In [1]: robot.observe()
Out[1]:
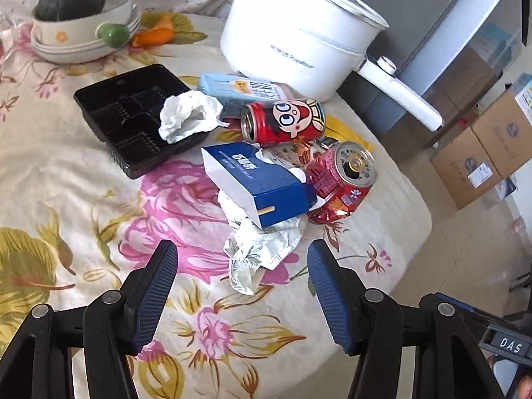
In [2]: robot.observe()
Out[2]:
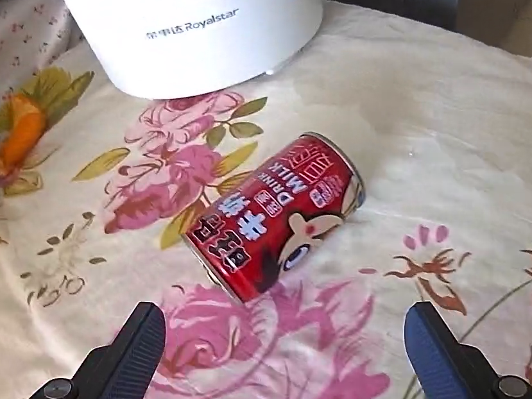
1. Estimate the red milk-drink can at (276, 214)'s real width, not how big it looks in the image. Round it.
5cm.
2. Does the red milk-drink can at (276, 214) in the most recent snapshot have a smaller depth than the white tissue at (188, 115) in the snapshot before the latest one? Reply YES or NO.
YES.
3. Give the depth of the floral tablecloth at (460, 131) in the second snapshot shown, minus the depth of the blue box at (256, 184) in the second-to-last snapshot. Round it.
6cm.
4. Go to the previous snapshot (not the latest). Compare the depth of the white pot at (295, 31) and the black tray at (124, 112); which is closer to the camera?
The black tray.
